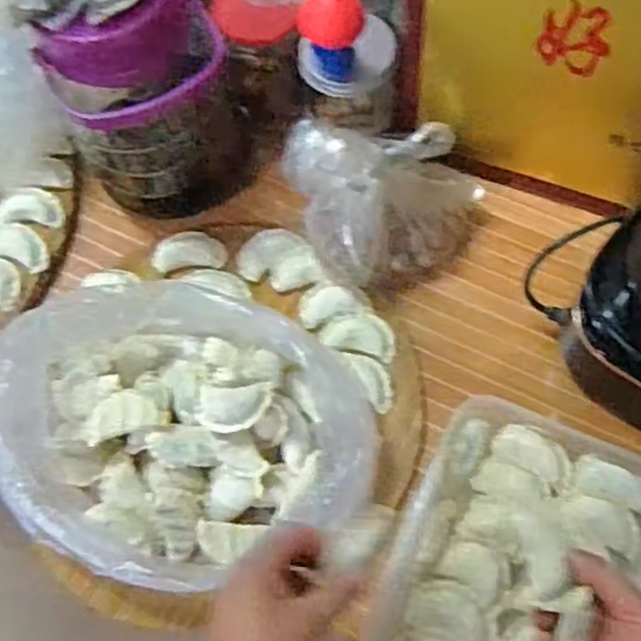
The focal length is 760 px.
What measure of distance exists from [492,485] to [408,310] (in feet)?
0.603

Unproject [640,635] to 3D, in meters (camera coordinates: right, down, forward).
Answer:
(0.186, 0.182, 0.430)

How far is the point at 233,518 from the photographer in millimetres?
626

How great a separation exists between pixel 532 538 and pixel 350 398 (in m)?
0.177

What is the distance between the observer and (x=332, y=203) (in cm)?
64.5

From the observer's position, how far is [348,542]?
0.485m

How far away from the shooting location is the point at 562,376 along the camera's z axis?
660 mm

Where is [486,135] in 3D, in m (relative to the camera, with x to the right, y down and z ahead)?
(0.166, -0.183, 0.736)

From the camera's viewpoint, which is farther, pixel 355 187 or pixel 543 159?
pixel 543 159

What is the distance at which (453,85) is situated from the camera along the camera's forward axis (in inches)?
28.20

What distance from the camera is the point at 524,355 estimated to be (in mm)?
677

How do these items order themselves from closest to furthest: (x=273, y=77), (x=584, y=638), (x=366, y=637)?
(x=584, y=638) → (x=366, y=637) → (x=273, y=77)

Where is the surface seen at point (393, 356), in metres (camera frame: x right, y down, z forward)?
(0.067, 0.032, 0.676)

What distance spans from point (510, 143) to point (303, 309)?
10.37 inches

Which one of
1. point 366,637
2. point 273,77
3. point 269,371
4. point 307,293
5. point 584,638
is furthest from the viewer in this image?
point 273,77

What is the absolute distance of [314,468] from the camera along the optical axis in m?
0.604

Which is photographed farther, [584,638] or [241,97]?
[241,97]

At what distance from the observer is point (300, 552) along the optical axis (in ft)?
1.581

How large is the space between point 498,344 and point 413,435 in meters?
0.118

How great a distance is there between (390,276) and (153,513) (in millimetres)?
290

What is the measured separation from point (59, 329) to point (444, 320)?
0.331 metres

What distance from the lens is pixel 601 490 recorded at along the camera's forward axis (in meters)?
0.576

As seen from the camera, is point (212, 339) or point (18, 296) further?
point (18, 296)
